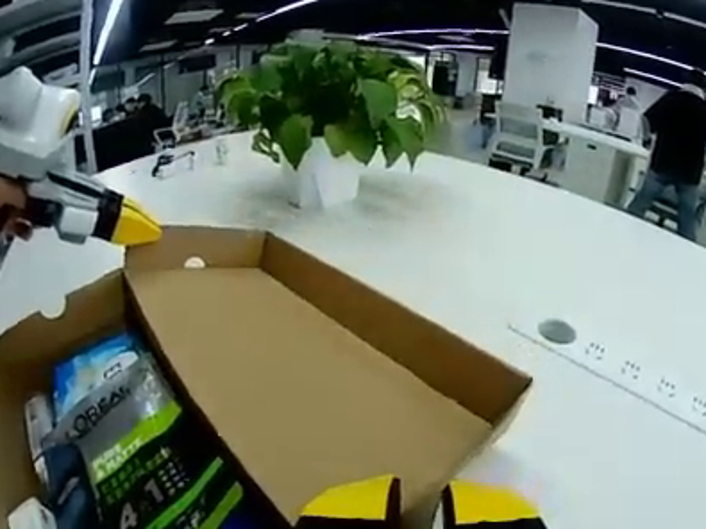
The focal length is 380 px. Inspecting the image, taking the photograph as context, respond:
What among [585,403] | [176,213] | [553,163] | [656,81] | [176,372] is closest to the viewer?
[176,372]

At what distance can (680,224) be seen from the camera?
5.947ft

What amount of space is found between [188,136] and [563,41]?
5.498 m

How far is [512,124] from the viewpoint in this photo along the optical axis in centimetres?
289.2

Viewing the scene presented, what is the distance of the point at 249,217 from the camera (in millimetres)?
632

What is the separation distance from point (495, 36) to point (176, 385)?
6.604m

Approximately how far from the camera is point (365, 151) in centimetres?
56.7

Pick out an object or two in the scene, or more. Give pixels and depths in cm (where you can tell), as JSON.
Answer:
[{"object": "leafy potted plant", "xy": [326, 111], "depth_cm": 52.8}, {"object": "blue-and-white pouch", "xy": [97, 372], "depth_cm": 25.2}, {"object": "soft green-and-black pack", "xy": [151, 474], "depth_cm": 15.0}, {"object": "table", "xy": [705, 519], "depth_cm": 12.6}, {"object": "flush socket strip", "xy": [633, 370], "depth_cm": 27.2}, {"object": "brown cardboard shoe box", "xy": [4, 429]}]

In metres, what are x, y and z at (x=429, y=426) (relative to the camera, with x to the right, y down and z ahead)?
(0.041, 0.089, 0.190)

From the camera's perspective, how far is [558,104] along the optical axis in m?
4.345

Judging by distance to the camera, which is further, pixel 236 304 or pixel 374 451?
pixel 236 304

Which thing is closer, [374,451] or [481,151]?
[374,451]

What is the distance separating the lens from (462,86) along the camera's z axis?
566.7 cm

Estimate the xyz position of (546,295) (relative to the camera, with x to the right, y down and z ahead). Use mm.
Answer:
(221, 32, 392)

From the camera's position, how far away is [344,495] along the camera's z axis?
0.090 m

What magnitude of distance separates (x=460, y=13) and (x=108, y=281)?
6.579 meters

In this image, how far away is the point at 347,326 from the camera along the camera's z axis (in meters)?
0.291

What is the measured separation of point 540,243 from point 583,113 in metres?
5.504
